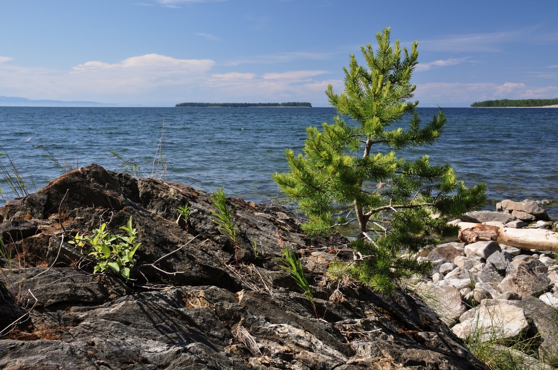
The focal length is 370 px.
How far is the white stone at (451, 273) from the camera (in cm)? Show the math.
Edge pixels: (443, 278), (460, 268)
Physical size ≈ 36.5 cm
Size in the image = √((460 − 443)² + (278 − 268)²) = 20 px
Depth = focal length × physical size ÷ size in the image = 370 × 36.5 ÷ 20 = 675.2 cm
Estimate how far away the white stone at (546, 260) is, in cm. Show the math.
Edge pixels: (540, 256), (555, 263)
Physical size ≈ 35.7 cm
Size in the image = √((555 − 540)² + (263 − 256)²) = 17 px
Depth = focal length × physical size ÷ size in the image = 370 × 35.7 ÷ 17 = 777.0 cm
